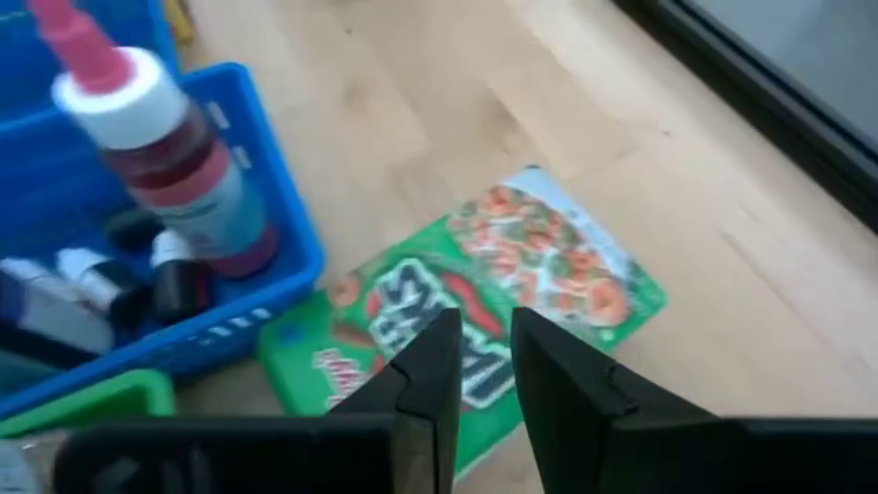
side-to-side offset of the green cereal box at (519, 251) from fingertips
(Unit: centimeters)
Right by 1.7 cm
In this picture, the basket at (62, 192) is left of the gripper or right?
Left
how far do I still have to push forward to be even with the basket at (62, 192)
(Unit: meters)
0.082 m
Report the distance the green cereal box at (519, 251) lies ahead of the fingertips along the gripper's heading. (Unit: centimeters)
5.1 cm
